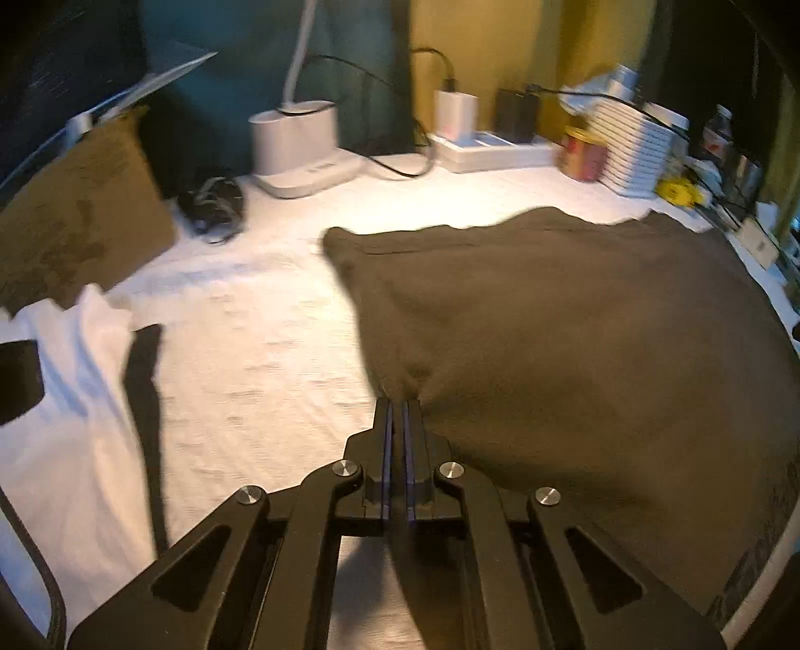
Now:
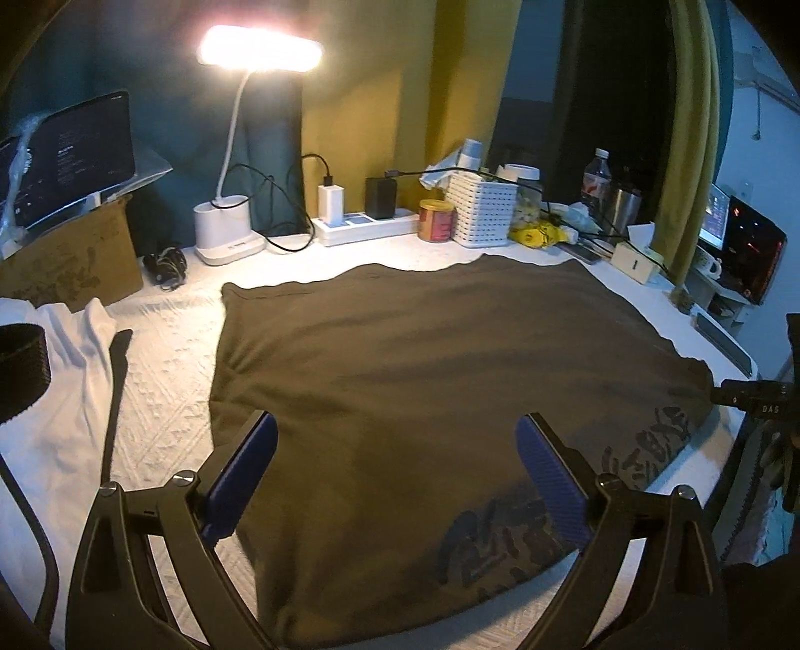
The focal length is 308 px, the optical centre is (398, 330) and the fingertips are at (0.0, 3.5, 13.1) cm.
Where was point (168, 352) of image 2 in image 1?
[234, 367]
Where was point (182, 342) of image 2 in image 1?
[258, 346]
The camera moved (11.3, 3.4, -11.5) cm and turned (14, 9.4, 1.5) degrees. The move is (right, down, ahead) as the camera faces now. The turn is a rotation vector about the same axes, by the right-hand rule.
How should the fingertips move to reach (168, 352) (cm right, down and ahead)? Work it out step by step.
In image 1: (234, 367)
Lens distortion: large, but it mostly cancels out here
Without the rotation = (234, 367) rotated by (-14, -9.4, -1.5) degrees = (149, 463)
Shift in y = 463 - 352 = 111 px
Pixels from centre = 463 - 330 = 133 px
Depth = (focal length × move down - pixels from centre × move ahead) / shift = (308 × 3.4 - 133 × (-11.5)) / 111 = (1047.2 - (-1529.5)) / 111 = 2576.7 / 111 = 23.2 cm
Right of the camera ≈ -21.9 cm
Down from the camera ≈ 2.0 cm
From the fingertips = (right, down, depth) - fingertips = (-21.9, 2.0, 23.2) - (0.0, 3.5, 13.1) = (-21.9, -1.5, 10.1) cm
Between the fingers? no
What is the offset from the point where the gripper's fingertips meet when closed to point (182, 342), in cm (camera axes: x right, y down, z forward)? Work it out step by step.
In image 1: (258, 346)
Lens distortion: large, but it mostly cancels out here
Without the rotation = (258, 346) rotated by (-14, -9.4, -1.5) degrees = (184, 435)
Shift in y = 435 - 342 = 93 px
Pixels from centre = 435 - 330 = 105 px
Depth = (focal length × move down - pixels from centre × move ahead) / shift = (308 × 3.4 - 105 × (-11.5)) / 93 = (1047.2 - (-1207.5)) / 93 = 2254.7 / 93 = 24.2 cm
Right of the camera ≈ -20.6 cm
Down from the camera ≈ 1.1 cm
From the fingertips = (right, down, depth) - fingertips = (-20.6, 1.1, 24.2) - (0.0, 3.5, 13.1) = (-20.6, -2.4, 11.1) cm
Between the fingers? no
